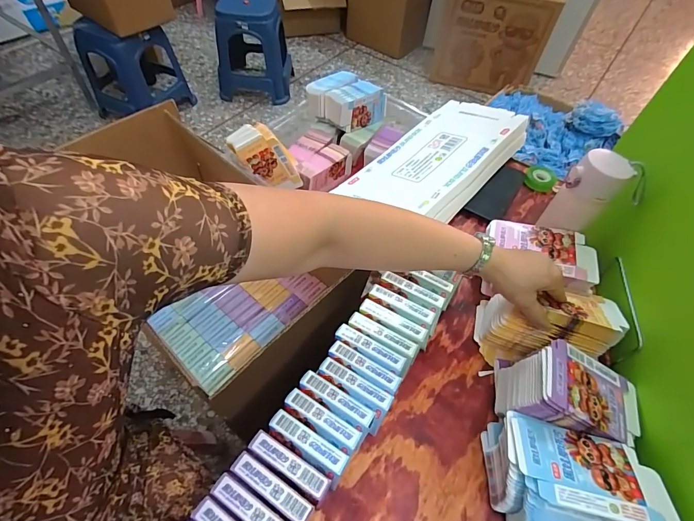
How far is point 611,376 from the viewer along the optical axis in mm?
448

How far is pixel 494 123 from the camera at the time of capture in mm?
746

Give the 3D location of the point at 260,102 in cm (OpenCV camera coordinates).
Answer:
(-45.5, -83.3, 193.4)

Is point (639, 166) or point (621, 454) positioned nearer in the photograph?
point (621, 454)

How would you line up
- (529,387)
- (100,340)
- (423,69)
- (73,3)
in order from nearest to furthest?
(100,340) < (529,387) < (73,3) < (423,69)

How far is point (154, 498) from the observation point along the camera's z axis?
1.415 ft

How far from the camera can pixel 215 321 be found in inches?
31.05

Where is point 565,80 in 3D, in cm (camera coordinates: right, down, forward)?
(128.2, -105.6, 215.0)

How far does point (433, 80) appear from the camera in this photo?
2095 millimetres

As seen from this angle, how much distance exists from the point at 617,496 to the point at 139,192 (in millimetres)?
493

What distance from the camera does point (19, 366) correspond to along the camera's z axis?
17.6 centimetres

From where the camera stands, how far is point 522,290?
423 millimetres

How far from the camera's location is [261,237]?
28.4 cm

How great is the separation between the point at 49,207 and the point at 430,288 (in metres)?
0.43

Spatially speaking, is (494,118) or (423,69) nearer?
(494,118)

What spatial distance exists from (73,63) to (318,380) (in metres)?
2.33

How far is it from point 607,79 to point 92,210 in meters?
2.78

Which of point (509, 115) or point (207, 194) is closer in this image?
point (207, 194)

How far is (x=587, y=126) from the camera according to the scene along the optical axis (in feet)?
3.32

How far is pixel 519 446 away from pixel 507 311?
0.548ft

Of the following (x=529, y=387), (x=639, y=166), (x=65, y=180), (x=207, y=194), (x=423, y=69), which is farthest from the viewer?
(x=423, y=69)

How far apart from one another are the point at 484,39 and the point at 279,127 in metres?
1.44

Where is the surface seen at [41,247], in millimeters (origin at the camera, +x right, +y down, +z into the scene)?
(-146, -6, 176)
